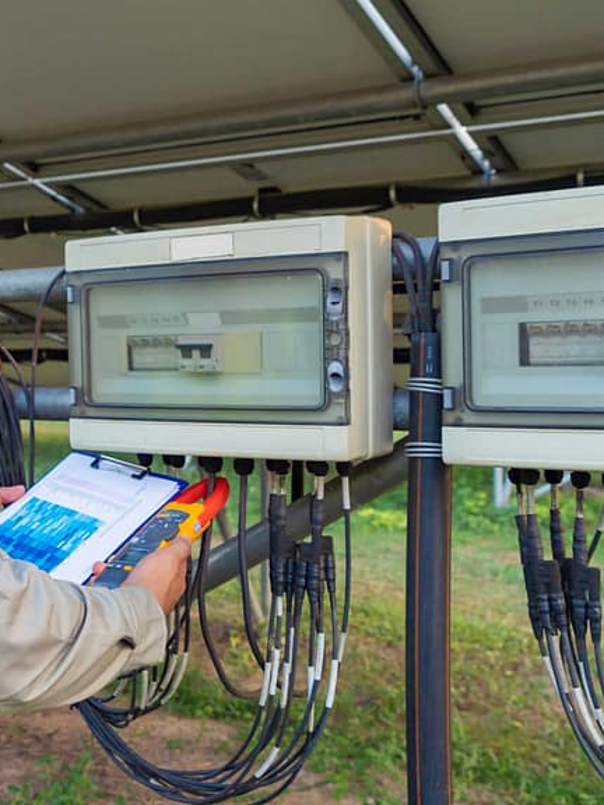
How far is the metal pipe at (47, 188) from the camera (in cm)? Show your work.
Opposite edges: (5, 162), (83, 213)
Actual span ≈ 33.3 cm
Apparent span = √((83 - 5)² + (213 - 162)²) = 93 px
Focal length ≈ 890 px
Distance from the camera = focal length × actual span / apparent span = 890 × 33.3 / 93 = 318.7 cm
